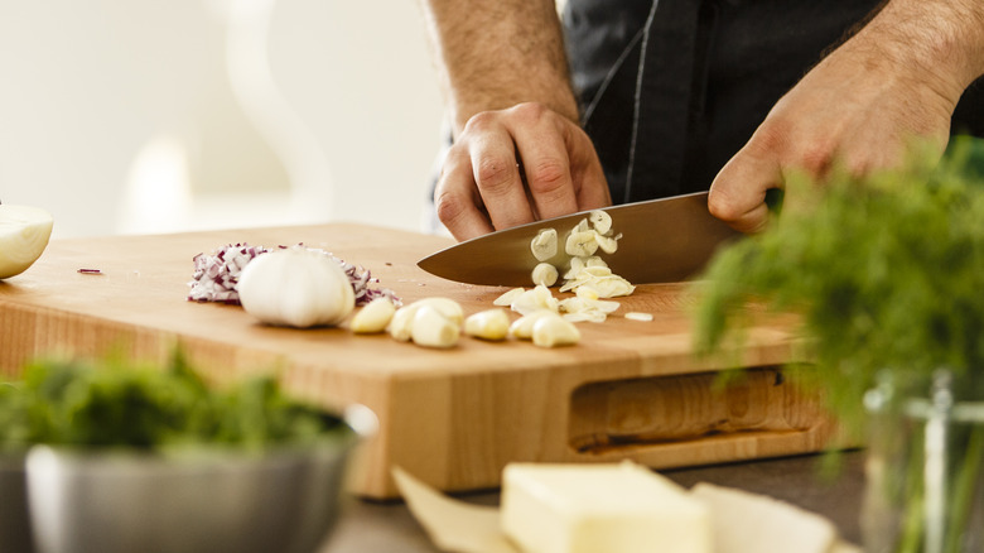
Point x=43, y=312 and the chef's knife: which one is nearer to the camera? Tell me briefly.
Between point x=43, y=312 and the chef's knife, the one more in the foreground is point x=43, y=312.
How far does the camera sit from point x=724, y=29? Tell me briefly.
Measured from the camera, point x=724, y=29 is 1.18 metres away.
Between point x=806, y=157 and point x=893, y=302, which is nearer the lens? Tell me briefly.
Of the two, point x=893, y=302 and point x=806, y=157, the one nearest the camera is point x=893, y=302.
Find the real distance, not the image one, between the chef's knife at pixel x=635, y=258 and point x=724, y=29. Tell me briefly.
distance from the chef's knife at pixel x=635, y=258 to point x=724, y=29 is roughly 0.23 metres
